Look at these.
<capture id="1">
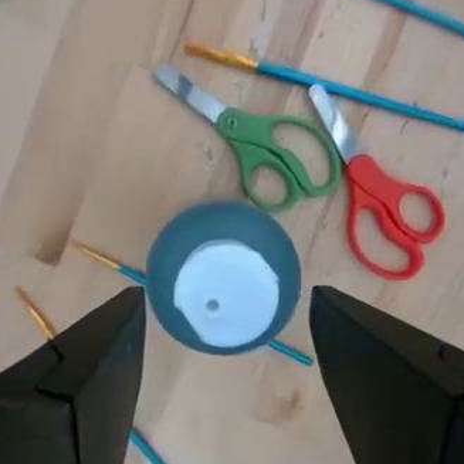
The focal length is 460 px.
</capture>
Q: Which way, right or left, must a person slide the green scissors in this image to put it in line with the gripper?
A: left
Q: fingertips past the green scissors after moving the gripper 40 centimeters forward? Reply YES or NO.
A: YES
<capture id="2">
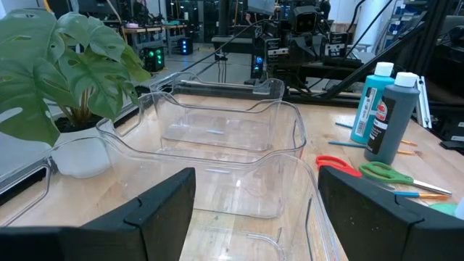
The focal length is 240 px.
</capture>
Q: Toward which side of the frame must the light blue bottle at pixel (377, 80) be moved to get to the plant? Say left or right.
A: left
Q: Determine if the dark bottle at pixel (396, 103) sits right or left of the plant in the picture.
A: right
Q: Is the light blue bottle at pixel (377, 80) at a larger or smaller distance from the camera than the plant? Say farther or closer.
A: farther
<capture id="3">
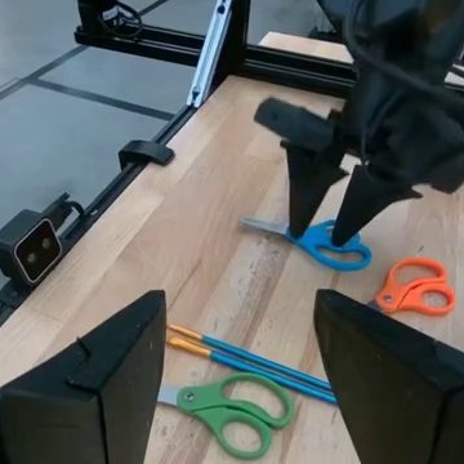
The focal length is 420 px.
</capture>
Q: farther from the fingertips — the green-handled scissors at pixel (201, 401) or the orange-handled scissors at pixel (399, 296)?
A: the orange-handled scissors
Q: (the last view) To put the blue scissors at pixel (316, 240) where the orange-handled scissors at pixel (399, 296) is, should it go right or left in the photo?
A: right
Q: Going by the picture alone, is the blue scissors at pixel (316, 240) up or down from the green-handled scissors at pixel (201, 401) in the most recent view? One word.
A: up
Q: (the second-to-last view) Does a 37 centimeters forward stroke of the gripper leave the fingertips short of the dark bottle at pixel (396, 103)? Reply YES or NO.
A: NO
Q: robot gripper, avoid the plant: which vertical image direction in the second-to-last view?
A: down
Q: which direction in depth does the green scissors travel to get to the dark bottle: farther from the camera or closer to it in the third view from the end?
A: closer
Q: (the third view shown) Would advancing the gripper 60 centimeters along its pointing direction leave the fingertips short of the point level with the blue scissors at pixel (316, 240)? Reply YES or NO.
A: NO
